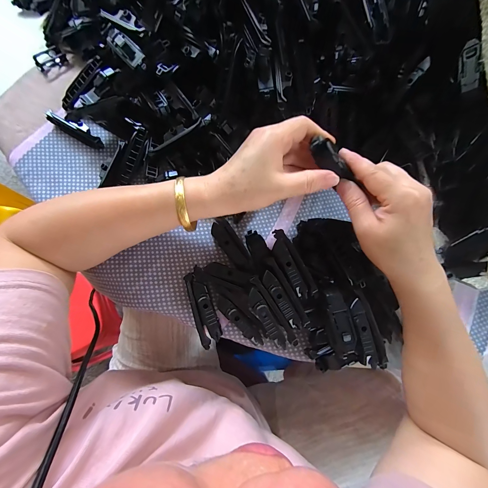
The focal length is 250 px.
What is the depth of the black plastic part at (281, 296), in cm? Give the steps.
Opposite edges: (264, 272), (300, 327)
True size ~ 6.7 cm
Size in pixels = sqrt((300 - 264)**2 + (327 - 272)**2) = 66 px
Distance = focal length * true size / size in pixels = 250 * 6.7 / 66 = 25.4 cm
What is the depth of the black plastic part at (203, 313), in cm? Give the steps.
Opposite edges: (192, 271), (216, 342)
True size ~ 8.1 cm
Size in pixels = sqrt((216 - 192)**2 + (342 - 271)**2) = 75 px
Distance = focal length * true size / size in pixels = 250 * 8.1 / 75 = 27.0 cm
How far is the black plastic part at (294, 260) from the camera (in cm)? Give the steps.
Opposite edges: (273, 231), (311, 296)
True size ~ 7.9 cm
Size in pixels = sqrt((311 - 273)**2 + (296 - 231)**2) = 75 px
Distance = focal length * true size / size in pixels = 250 * 7.9 / 75 = 26.3 cm
